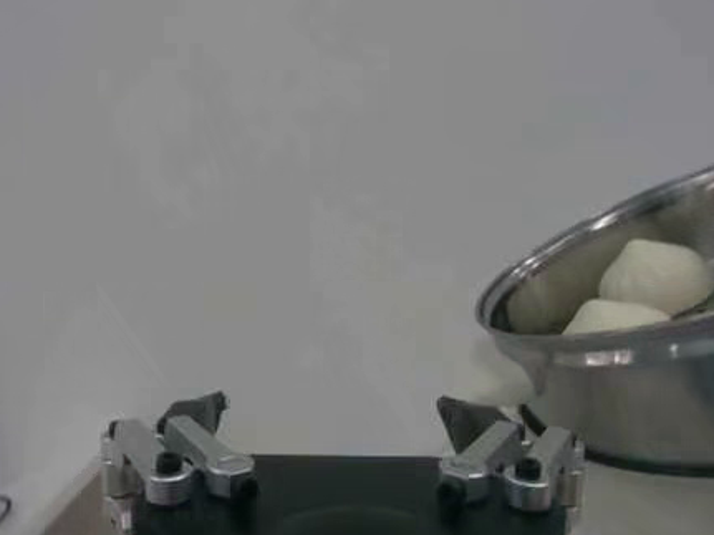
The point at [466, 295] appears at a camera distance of 65.5 centimetres.
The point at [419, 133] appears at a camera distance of 63.0 centimetres.
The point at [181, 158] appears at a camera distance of 63.5 centimetres.
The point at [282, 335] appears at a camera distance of 66.2 centimetres.
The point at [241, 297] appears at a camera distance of 65.5 centimetres.
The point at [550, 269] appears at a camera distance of 44.7 centimetres.
